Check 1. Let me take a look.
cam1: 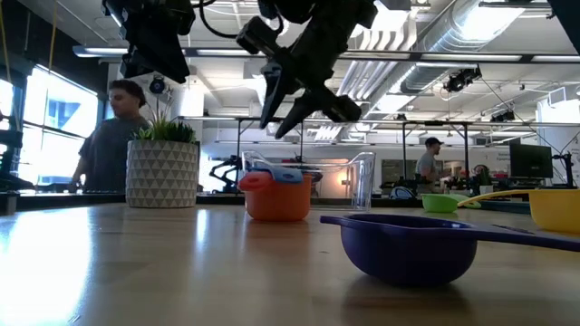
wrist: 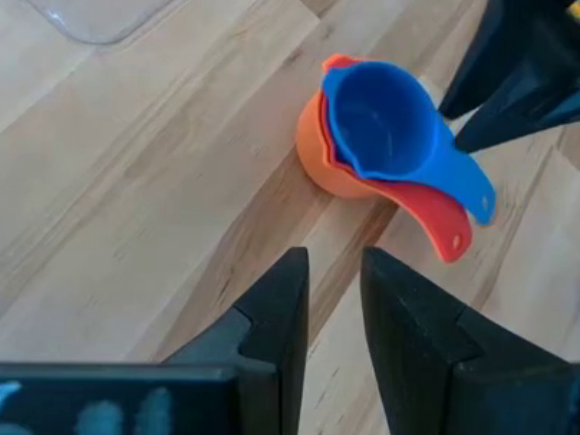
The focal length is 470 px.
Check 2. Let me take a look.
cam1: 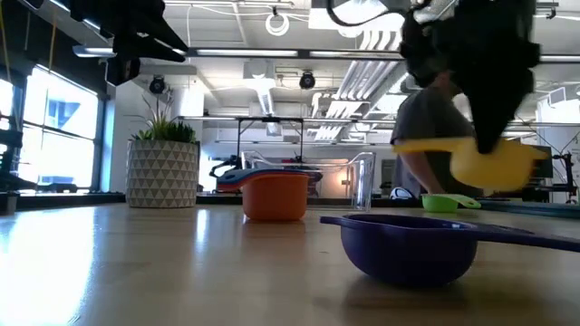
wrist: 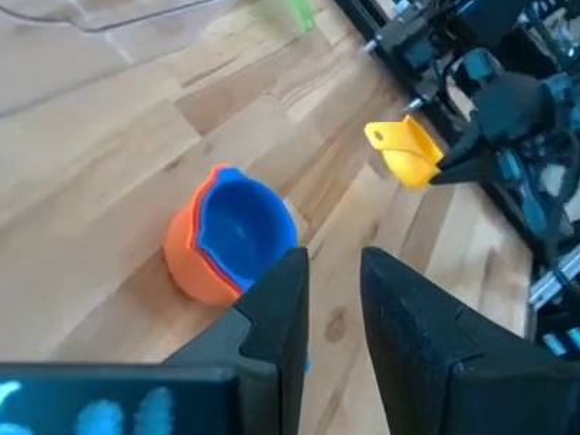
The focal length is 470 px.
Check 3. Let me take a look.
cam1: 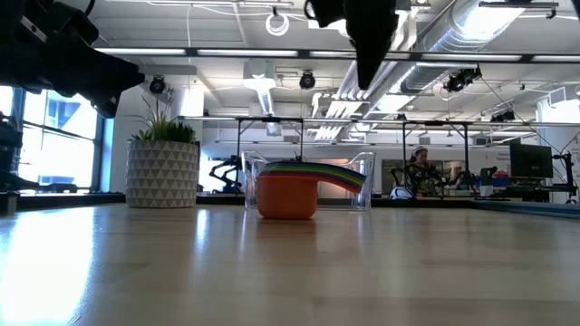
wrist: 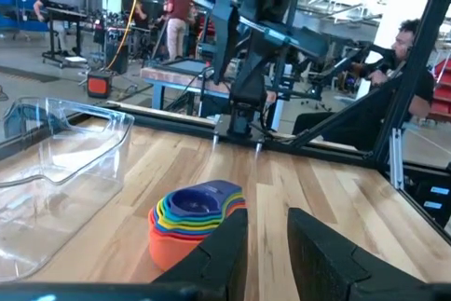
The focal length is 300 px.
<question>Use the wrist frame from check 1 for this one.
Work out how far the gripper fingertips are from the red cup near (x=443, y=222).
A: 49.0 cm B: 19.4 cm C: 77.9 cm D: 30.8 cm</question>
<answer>B</answer>
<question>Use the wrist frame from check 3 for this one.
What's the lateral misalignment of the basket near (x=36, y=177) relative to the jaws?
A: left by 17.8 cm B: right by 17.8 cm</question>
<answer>A</answer>
